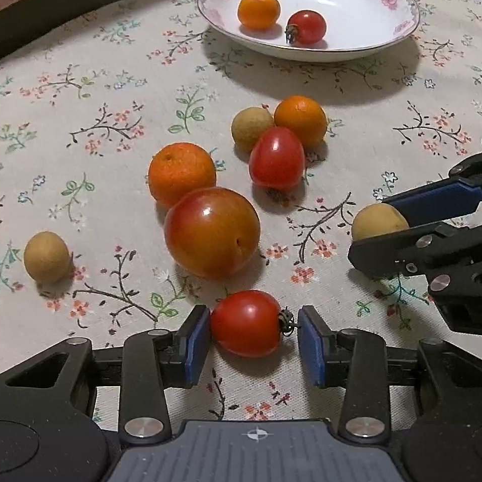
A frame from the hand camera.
Input: To be centred horizontally in the shot, must the white floral plate at (382, 26) move to the right or to the left? Return JSON.
Output: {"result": "left"}
Input: in this photo, which way does the white floral plate at (382, 26) have to slide to end up at the cherry tomato at (306, 27): right or left? Return JSON.
Output: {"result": "left"}
Input: Toward the white floral plate at (382, 26), does the big tomato at (212, 232) need to move up or down in the image? Return JSON.
Output: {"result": "up"}
Input: Find the big tomato at (212, 232) in the image. Is the cherry tomato at (306, 27) to the right or left of it? Return JSON.
Output: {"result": "right"}
